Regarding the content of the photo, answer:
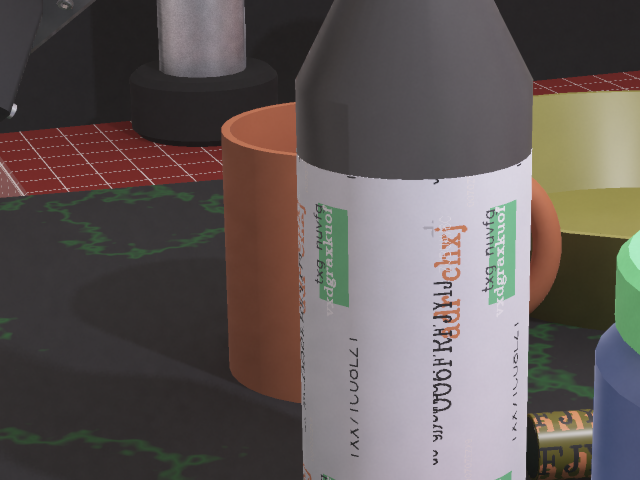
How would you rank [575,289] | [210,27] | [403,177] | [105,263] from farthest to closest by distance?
[210,27]
[105,263]
[575,289]
[403,177]

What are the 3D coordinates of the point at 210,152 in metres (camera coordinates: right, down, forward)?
(-0.058, -0.046, 0.939)

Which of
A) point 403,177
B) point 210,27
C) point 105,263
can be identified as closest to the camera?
point 403,177

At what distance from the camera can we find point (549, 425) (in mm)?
542

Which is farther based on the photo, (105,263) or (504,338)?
(105,263)

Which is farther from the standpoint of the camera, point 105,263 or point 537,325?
point 105,263

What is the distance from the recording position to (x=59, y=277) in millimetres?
745

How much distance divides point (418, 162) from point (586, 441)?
0.130 meters

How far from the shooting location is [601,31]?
116.6cm

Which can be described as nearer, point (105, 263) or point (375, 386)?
point (375, 386)

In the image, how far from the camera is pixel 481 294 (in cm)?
47.1

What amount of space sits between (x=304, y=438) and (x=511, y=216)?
9.1cm

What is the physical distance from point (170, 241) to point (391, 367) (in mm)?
330

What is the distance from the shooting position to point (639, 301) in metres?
0.299

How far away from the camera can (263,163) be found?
592 millimetres

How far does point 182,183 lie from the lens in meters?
0.880

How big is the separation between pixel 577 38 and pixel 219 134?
1.046ft

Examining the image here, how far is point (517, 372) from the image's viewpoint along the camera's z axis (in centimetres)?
49.0

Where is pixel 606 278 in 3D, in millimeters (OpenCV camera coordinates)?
(105, 14, 653)

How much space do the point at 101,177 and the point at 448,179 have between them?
460 mm

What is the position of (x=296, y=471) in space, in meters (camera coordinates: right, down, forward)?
(-0.007, 0.073, 0.560)

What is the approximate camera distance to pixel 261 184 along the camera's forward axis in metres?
0.595

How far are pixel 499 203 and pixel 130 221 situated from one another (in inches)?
14.87
